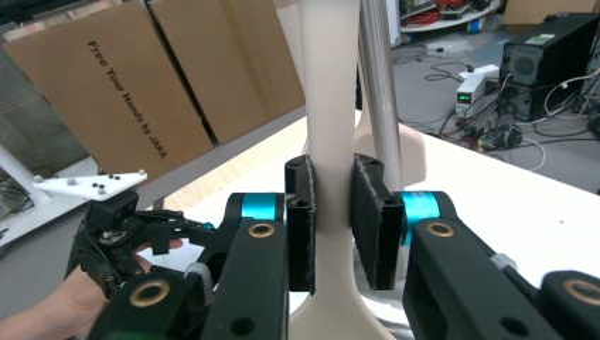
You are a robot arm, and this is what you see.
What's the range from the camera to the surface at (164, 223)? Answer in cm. 34.9cm
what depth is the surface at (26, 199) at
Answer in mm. 2114mm
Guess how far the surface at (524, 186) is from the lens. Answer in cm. 37.3cm
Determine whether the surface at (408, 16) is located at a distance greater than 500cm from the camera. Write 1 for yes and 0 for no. 0
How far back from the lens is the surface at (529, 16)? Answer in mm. 2043mm
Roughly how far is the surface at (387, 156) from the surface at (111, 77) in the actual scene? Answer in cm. 180.8cm
